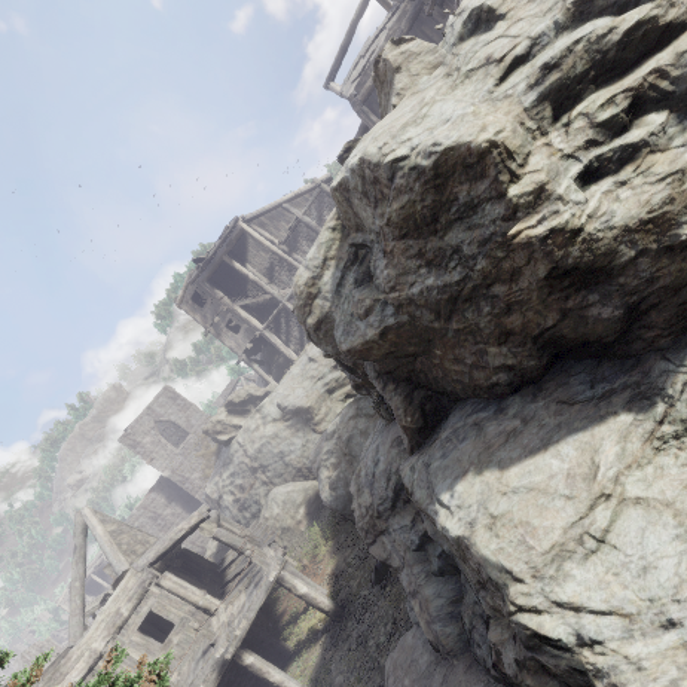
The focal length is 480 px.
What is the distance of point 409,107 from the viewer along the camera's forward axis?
557 cm

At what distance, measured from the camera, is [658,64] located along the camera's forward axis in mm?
4436

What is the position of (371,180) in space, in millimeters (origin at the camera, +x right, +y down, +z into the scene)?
(324, -1882, 5695)

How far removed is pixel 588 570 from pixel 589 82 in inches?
182

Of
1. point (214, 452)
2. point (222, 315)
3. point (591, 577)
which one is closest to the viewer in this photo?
point (591, 577)

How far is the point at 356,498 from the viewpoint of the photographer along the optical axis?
402 inches

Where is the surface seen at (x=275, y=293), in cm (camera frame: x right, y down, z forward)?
(-431, -308, 3078)

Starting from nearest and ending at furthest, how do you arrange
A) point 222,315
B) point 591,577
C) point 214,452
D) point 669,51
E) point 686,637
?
1. point 686,637
2. point 591,577
3. point 669,51
4. point 222,315
5. point 214,452

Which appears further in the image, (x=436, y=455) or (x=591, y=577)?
(x=436, y=455)

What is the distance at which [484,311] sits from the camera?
212 inches

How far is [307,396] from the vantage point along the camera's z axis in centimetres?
2511

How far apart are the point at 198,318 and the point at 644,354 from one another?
1167 inches

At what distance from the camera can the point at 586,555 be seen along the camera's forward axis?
4.29 metres

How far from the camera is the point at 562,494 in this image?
4640 millimetres

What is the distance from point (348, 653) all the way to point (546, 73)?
12.5m

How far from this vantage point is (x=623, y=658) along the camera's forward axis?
3725 millimetres

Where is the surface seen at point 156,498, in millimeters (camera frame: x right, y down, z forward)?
(-15842, 13291, 39951)

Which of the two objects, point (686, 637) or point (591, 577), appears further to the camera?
point (591, 577)

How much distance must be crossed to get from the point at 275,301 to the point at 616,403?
1153 inches

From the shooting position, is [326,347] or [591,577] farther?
[326,347]

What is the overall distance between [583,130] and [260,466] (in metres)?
24.3

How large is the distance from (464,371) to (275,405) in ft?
68.1

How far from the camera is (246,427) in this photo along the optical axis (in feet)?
88.4
